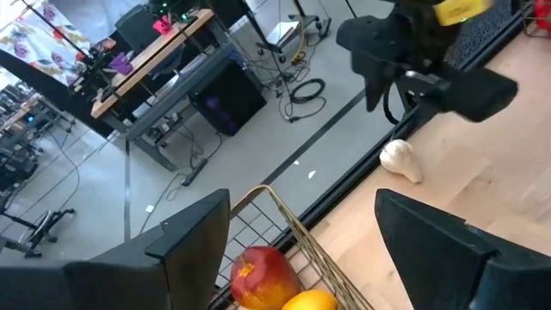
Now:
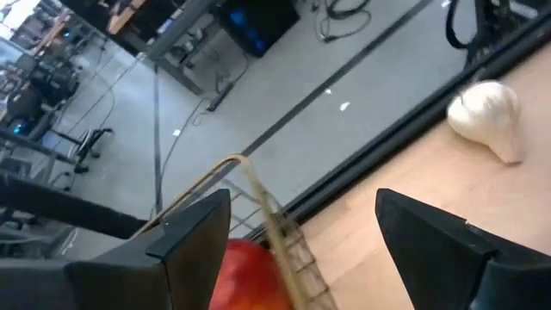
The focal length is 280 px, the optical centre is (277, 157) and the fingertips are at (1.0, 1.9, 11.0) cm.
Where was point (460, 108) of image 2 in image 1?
[385, 154]
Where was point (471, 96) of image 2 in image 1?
[389, 147]
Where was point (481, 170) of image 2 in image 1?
[403, 188]
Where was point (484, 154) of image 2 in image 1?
[402, 180]
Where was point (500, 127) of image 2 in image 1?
[406, 162]
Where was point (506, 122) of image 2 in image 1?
[408, 160]
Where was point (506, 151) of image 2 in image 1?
[412, 176]
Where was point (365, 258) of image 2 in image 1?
[345, 252]
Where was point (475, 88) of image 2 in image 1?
[391, 143]
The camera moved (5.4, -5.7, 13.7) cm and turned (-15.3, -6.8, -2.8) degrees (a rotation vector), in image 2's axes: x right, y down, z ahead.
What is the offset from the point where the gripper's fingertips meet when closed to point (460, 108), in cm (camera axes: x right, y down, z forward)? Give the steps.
Match in image 1: (385, 154)
Lens distortion: small
With the camera's turn undone = (385, 154) rotated by (15.3, 6.8, 2.8) degrees = (432, 82)
Shift in x = 432 - 460 = -28 px
Pixels from centre = 432 - 277 = 155 px
Depth = (focal length · move right - pixels from centre · move ahead) / shift = (280 · 5.4 - 155 · 13.7) / (-28) = (1512 - 2123.5) / (-28) = -611.5 / (-28) = 21.8 cm
Right of the camera ≈ 14.4 cm
Down from the camera ≈ -3.9 cm
Offset = (right, down, depth) - fingertips = (14.4, -3.9, 21.8) - (1.0, 1.9, 11.0) = (13.4, -5.8, 10.8) cm
Between the fingers? no
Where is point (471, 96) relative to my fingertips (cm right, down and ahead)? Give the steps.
Match in image 1: (389, 147)
Lens distortion: small
With the camera's turn undone = (389, 147) rotated by (15.3, 6.8, 2.8) degrees = (438, 74)
Shift in x = 438 - 471 = -33 px
Pixels from centre = 438 - 277 = 161 px
Depth = (focal length · move right - pixels from centre · move ahead) / shift = (280 · 5.4 - 161 · 13.7) / (-33) = (1512 - 2205.7) / (-33) = -693.7 / (-33) = 21.0 cm
Right of the camera = (x - centre x) · depth / focal length = (471 - 277) · 21.0 / 280 = 14.6 cm
Down from the camera = (y - centre y) · depth / focal length = (96 - 157) · 21.0 / 280 = -4.6 cm
Offset = (right, down, depth) - fingertips = (14.6, -4.6, 21.0) - (1.0, 1.9, 11.0) = (13.6, -6.5, 10.0) cm
Between the fingers? no
